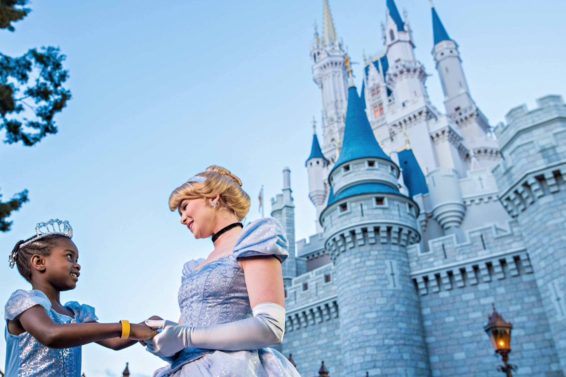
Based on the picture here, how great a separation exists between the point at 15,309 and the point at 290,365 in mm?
1036

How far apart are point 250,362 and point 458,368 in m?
11.3

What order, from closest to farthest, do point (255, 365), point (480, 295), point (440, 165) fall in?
point (255, 365), point (480, 295), point (440, 165)

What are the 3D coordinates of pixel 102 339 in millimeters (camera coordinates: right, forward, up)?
(-634, 1538, -532)

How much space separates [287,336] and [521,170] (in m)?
9.89

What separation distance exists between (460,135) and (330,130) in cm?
1026

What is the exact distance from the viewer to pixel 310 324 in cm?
1519

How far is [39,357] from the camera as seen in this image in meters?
1.72

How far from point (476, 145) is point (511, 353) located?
51.4 ft

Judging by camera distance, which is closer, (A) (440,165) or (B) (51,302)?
(B) (51,302)

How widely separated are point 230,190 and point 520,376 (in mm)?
10836

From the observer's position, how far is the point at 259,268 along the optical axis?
65.4 inches

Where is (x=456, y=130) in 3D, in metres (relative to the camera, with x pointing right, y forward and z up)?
(9.15, 23.69, 3.10)

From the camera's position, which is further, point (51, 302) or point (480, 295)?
point (480, 295)

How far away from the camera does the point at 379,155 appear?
14.0 metres

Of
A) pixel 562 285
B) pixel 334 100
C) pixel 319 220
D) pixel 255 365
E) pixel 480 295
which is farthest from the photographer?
pixel 334 100

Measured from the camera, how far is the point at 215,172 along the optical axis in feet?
6.89

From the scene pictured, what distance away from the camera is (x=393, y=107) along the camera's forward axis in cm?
2780

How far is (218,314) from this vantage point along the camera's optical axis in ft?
5.60

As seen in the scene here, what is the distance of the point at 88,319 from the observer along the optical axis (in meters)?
2.01

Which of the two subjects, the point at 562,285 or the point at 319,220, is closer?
the point at 562,285

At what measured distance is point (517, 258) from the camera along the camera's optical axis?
11223 millimetres

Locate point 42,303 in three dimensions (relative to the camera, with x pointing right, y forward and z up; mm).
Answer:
(-886, 1599, -424)
